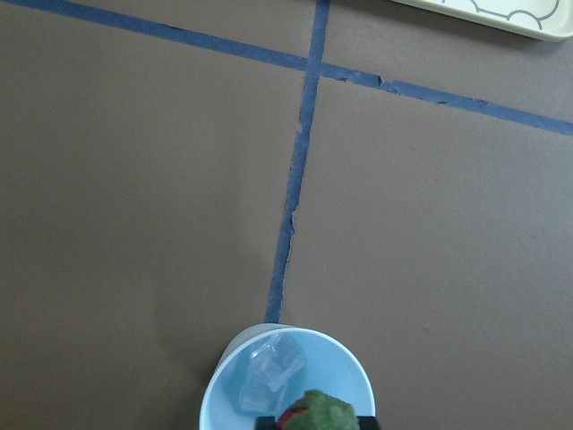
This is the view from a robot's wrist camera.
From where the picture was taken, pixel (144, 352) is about 25.1 centimetres away.
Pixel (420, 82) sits 29.9 centimetres from the camera.
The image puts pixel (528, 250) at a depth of 30.3 centimetres.
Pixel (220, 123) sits 27.2 centimetres from the camera.
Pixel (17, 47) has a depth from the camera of 25.4 centimetres.
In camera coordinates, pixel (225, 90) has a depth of 27.4 centimetres.
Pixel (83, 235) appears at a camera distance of 25.1 centimetres.
